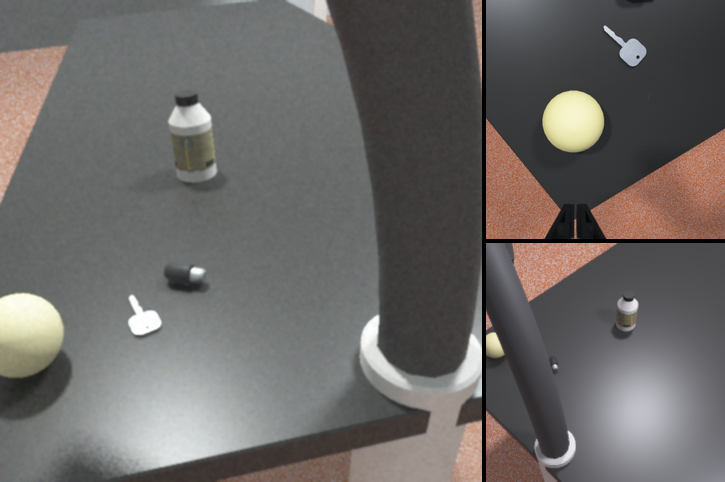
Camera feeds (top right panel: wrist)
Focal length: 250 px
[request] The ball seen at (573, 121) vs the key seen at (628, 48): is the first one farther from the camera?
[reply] no
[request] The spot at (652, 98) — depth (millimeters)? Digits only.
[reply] 308
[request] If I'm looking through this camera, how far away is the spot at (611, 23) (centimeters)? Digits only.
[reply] 28.0
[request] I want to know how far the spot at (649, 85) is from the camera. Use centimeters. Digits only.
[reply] 30.3
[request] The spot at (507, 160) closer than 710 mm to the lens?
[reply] no
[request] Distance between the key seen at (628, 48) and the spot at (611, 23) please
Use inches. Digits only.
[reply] 1.4
